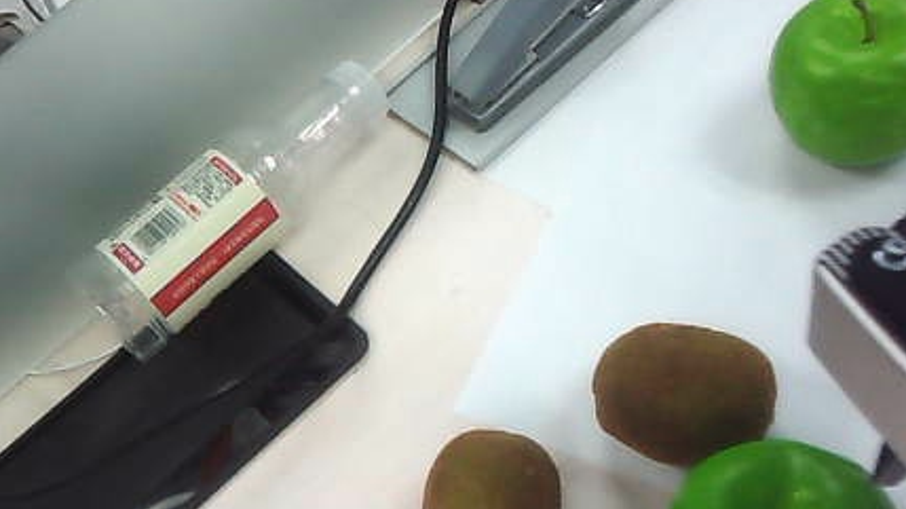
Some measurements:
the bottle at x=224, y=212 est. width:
6 centimetres.
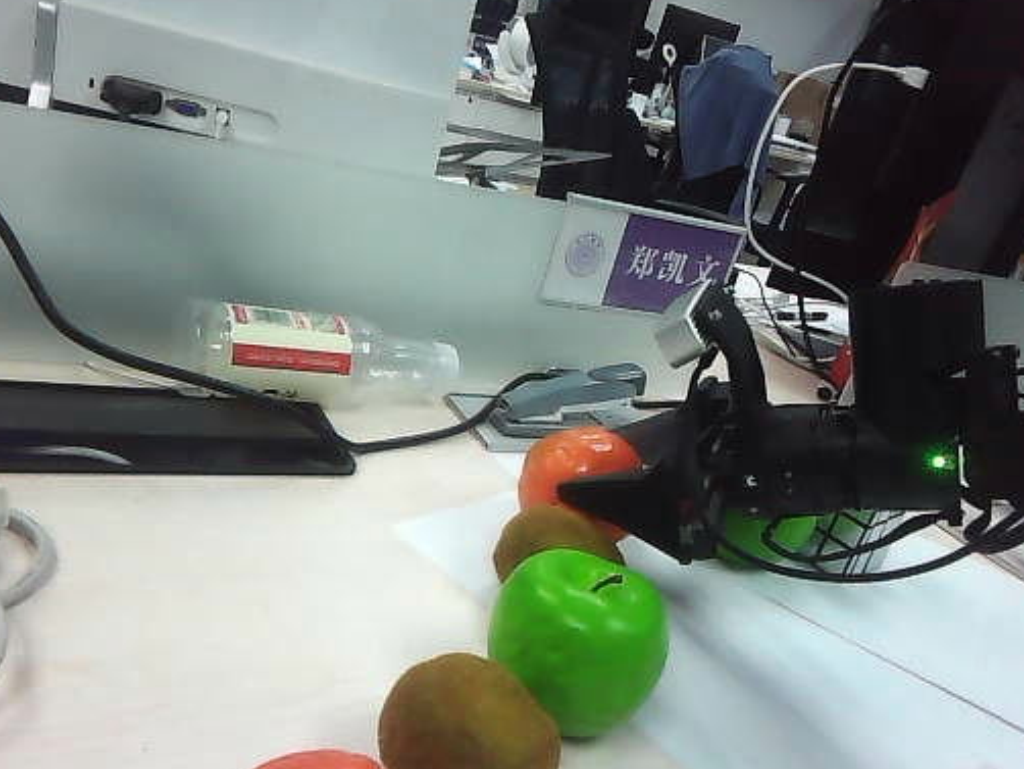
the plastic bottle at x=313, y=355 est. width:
6 centimetres.
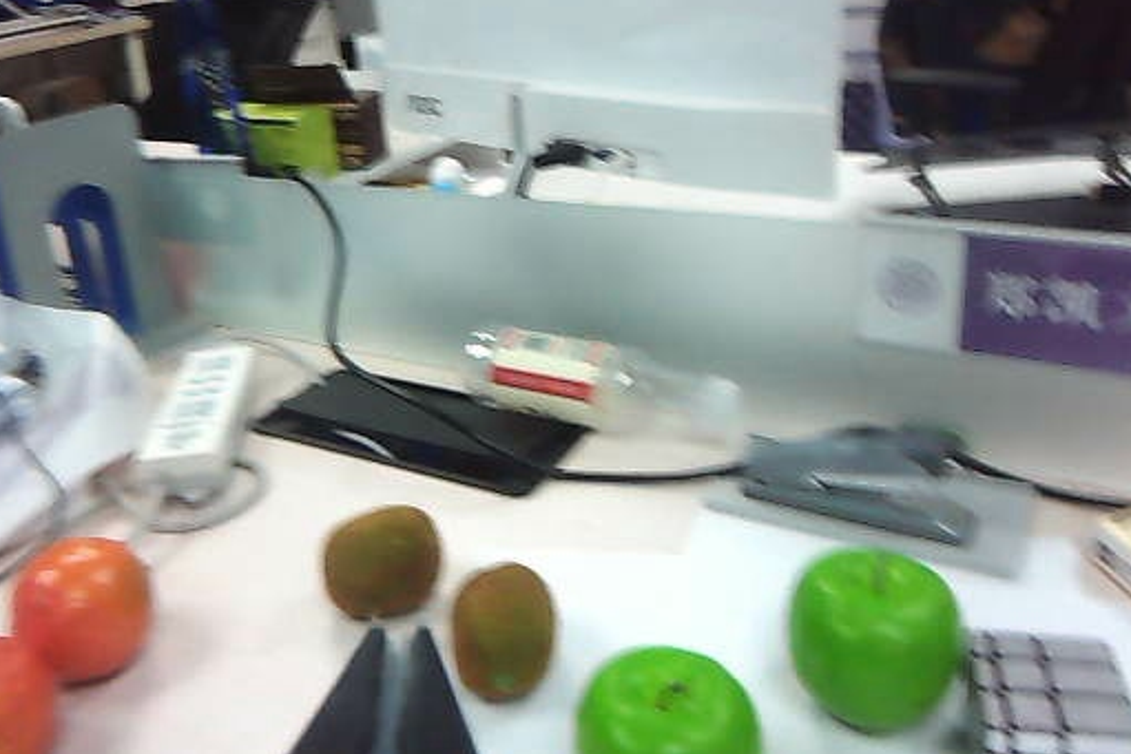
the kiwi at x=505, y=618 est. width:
5 centimetres.
